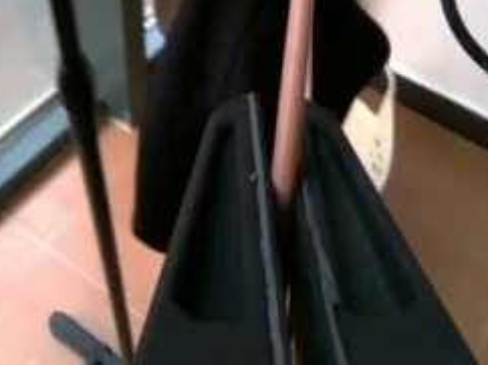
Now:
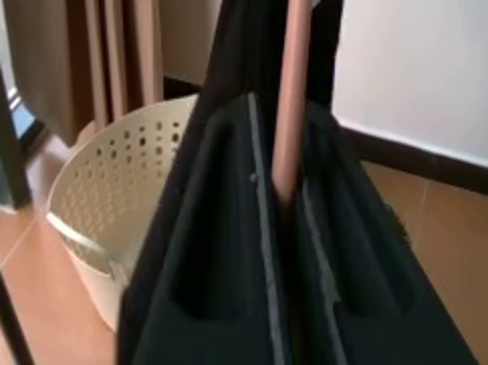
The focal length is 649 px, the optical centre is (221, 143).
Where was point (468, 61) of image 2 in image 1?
out of view
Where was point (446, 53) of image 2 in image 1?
out of view
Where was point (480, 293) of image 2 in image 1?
out of view
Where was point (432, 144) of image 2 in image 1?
out of view
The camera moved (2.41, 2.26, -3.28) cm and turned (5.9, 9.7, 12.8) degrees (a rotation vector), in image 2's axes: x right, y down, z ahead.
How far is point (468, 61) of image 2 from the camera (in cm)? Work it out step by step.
In image 1: out of view, so can't triangulate
Estimated depth ≈ 138.7 cm
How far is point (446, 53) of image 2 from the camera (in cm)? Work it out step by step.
In image 1: out of view, so can't triangulate
Estimated depth ≈ 139.2 cm
